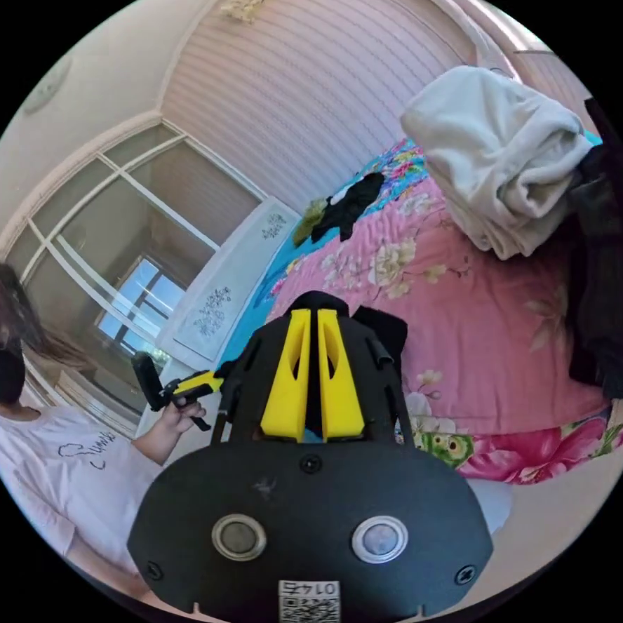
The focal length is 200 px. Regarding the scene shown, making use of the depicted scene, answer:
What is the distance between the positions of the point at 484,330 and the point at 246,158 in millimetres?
2465

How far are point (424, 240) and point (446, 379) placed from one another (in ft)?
1.21

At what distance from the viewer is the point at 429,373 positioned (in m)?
0.28

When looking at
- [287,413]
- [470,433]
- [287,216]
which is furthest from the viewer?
[287,216]

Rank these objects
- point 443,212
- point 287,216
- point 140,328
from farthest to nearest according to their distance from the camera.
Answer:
point 287,216, point 140,328, point 443,212

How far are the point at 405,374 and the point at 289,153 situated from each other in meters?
2.16

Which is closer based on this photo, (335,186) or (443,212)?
(443,212)

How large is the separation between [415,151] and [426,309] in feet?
3.66

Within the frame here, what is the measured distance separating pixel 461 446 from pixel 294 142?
226.7 centimetres

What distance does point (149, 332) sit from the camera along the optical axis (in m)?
1.18

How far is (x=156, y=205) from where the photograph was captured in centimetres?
128.8

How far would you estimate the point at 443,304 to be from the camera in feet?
1.06

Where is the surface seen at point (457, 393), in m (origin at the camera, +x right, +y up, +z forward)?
(0.214, -0.120, 0.227)

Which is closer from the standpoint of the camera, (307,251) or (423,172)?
(423,172)

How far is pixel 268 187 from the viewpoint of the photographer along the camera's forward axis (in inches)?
78.64

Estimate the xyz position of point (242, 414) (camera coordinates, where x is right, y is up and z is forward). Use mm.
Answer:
(-25, -36, 62)

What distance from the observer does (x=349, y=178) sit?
66.14 inches

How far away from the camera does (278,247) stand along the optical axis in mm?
1896

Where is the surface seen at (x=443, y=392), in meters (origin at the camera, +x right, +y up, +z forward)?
(0.201, -0.124, 0.245)

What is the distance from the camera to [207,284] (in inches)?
56.75

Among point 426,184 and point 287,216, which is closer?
point 426,184

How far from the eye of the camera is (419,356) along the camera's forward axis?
1.022ft

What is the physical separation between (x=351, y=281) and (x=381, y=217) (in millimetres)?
314
